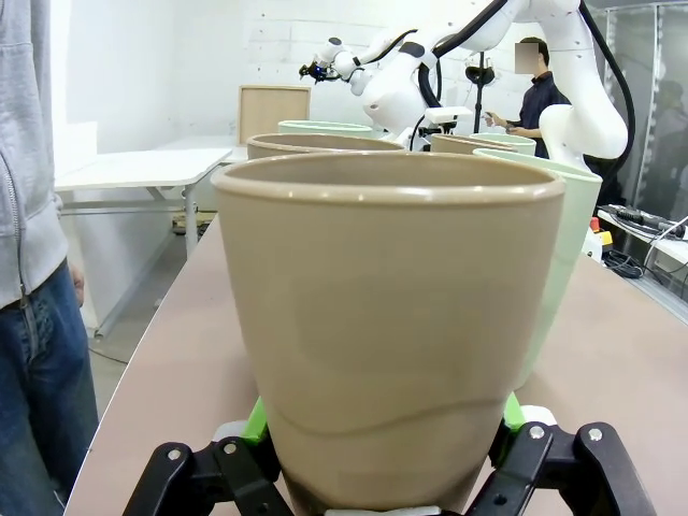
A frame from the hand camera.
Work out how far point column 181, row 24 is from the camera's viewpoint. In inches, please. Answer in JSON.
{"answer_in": 109.2}
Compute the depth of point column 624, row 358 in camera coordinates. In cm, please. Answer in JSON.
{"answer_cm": 29.5}
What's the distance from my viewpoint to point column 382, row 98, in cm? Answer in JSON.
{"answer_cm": 60.8}
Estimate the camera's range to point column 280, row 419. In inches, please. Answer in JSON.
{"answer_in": 3.3}
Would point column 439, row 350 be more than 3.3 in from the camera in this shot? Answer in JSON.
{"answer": false}
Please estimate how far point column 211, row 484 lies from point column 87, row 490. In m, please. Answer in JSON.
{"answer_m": 0.136}
